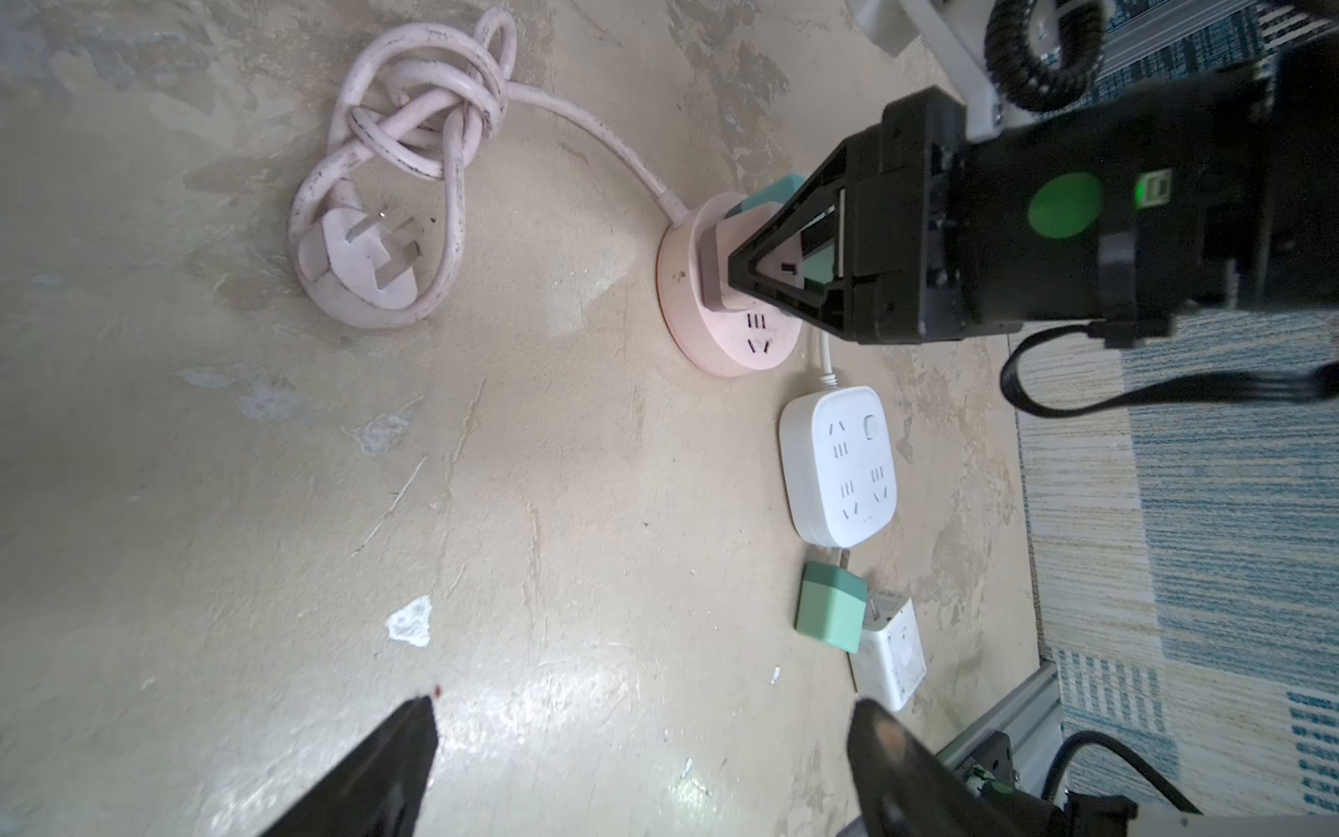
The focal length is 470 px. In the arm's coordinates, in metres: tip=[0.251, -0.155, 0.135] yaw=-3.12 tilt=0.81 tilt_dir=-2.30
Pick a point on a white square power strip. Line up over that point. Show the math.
White square power strip: pixel (834, 428)
Where the gripper would land: (461, 559)
Error right in the picture ≈ 0.233 m
Error up in the picture ≈ 0.056 m
Picture right, in the arm's axes = (cos(yaw), sin(yaw)) = (cos(-3.12), sin(-3.12)) = (-1.000, -0.022)
Picture up, in the arm's axes = (-sin(yaw), cos(yaw)) = (0.022, -1.000)
Move = error right × picture right + error up × picture up = 0.233 × (-1.000, -0.022) + 0.056 × (0.022, -1.000) = (-0.232, -0.061) m
New position = tip + move = (0.251, -0.155) + (-0.232, -0.061) = (0.019, -0.216) m
Distance to move = √((-0.232)² + (-0.061)²) = 0.240 m
Lined up already (within 0.02 m)? 0.240 ≥ 0.02, so no
